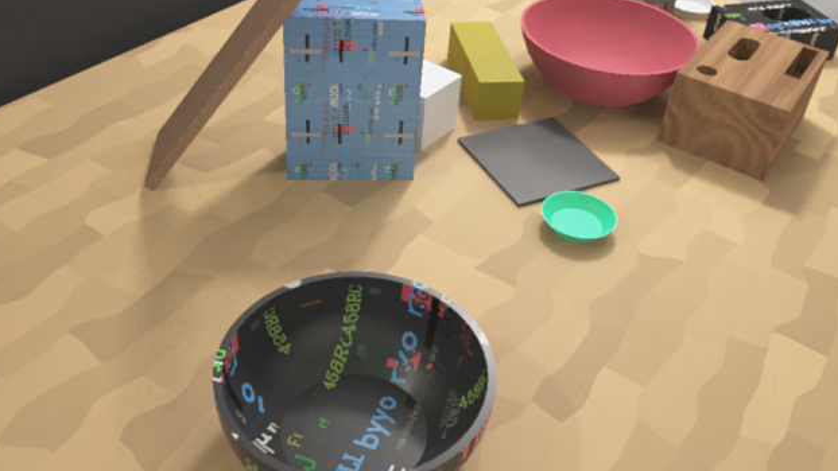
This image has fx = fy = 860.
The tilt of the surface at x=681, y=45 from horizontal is 68 deg.
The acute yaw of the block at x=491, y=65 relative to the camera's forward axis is 14 deg.
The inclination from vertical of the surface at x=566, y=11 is 23 deg.
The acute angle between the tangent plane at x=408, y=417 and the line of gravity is 90 deg.
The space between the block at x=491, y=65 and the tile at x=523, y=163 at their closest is 1.3 centimeters.
